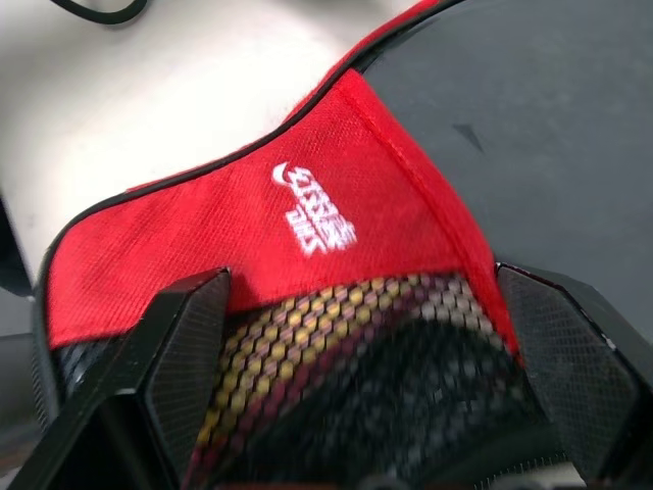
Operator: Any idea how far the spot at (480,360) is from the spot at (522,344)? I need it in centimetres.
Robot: 1.1 centimetres
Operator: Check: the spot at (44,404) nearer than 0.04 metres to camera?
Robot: No.
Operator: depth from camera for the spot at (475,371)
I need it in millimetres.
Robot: Roughly 95 millimetres from the viewpoint.
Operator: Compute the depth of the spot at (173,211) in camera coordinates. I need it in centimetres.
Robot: It's about 11.7 centimetres away.
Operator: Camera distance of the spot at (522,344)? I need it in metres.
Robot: Depth: 0.090 metres.
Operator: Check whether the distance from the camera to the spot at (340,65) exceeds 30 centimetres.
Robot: No.
